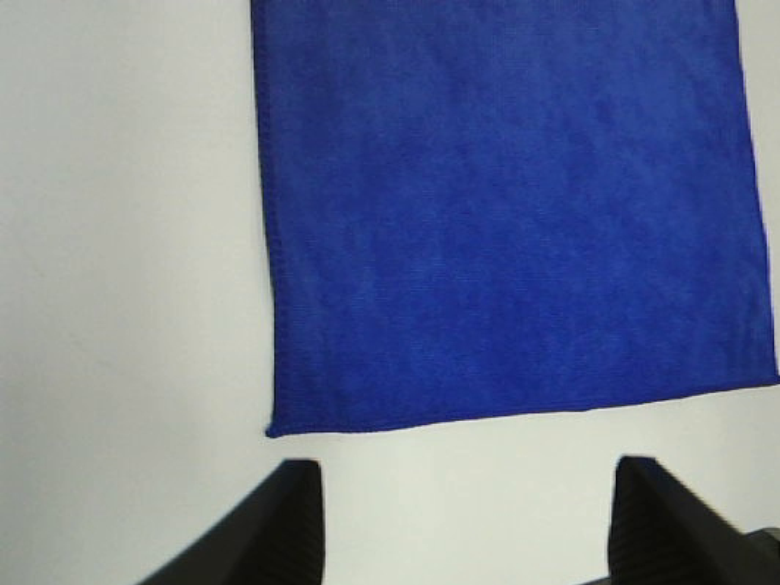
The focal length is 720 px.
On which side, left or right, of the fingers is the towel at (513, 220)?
right
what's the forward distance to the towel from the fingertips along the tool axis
9.9 in
